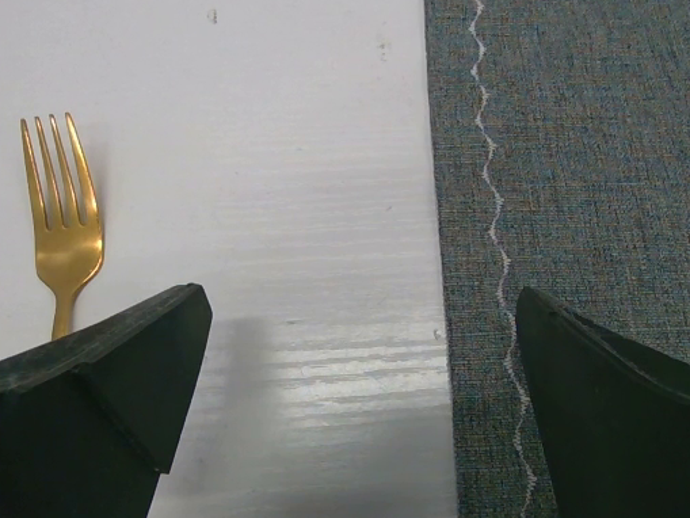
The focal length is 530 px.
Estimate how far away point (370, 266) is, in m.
0.192
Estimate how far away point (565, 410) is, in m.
0.112
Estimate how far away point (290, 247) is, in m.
0.196
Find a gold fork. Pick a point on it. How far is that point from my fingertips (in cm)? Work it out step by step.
Where the fingertips would meet: pixel (359, 295), depth ≈ 15.0 cm
Gold fork: pixel (69, 246), depth ≈ 19.5 cm
Ahead = object depth - fingertip depth = 19.5 - 15.0 = 4.5 cm
Right of the fingertips ≈ -10.9 cm
Down from the fingertips ≈ -1.3 cm
Straight-line distance = √(ahead² + right² + down²) = √(4.5² + (-10.9)² + (-1.3)²) = 11.9 cm
